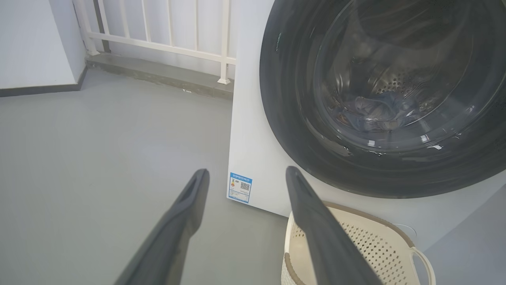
how wide would u say the small blue label sticker is About 6.6 cm.
Which of the white railing or the small blue label sticker is the shorter distance from the camera? The small blue label sticker.
